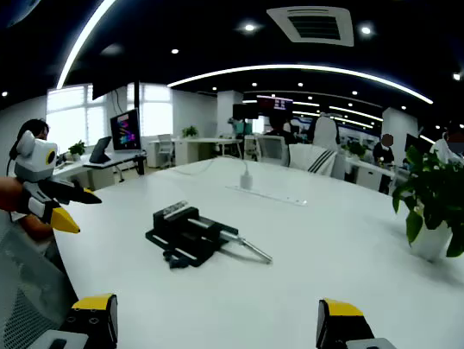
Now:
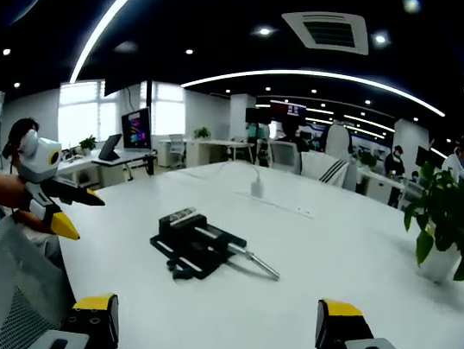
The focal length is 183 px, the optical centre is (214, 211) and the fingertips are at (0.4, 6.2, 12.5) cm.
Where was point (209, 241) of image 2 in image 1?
[202, 231]
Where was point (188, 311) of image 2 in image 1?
[185, 297]
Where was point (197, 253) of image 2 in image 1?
[192, 243]
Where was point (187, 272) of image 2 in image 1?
[182, 261]
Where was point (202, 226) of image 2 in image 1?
[194, 218]
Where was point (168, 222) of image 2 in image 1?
[162, 216]
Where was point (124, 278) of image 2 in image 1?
[122, 272]
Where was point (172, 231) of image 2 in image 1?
[166, 224]
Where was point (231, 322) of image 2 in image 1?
[228, 305]
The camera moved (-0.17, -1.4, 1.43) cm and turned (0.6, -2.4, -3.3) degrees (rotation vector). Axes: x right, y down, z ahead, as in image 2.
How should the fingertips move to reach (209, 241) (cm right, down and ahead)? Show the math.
Match in image 1: (202, 231)
Lens distortion: small
Corrected for the turn = (202, 231) rotated by (-0.6, 2.4, 3.3) degrees = (208, 232)
Disparity in y = 232 − 241 = -9 px, too small to triangulate
Depth by eye ≈ 32.3 cm
Right of the camera = (x − centre x) × depth / focal length = (209 − 214) × 32.3 / 183 = -0.9 cm
Down from the camera = (y − centre y) × depth / focal length = (241 − 211) × 32.3 / 183 = 5.3 cm
From the fingertips = (right, down, depth) − fingertips = (-0.9, 5.3, 32.3) − (0.4, 6.2, 12.5) = (-1.3, -0.9, 19.8) cm
Would the fingertips close on that exact spot? no
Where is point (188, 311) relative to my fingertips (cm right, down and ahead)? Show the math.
Match in image 1: (185, 297)
Lens distortion: too large to triangulate
Depth by eye ≈ 21.5 cm
Right of the camera ≈ -3.4 cm
Down from the camera ≈ 13.1 cm
From the fingertips = (right, down, depth) − fingertips = (-3.4, 13.1, 21.5) − (0.4, 6.2, 12.5) = (-3.8, 6.9, 9.0) cm
Would the fingertips close on that exact spot? no
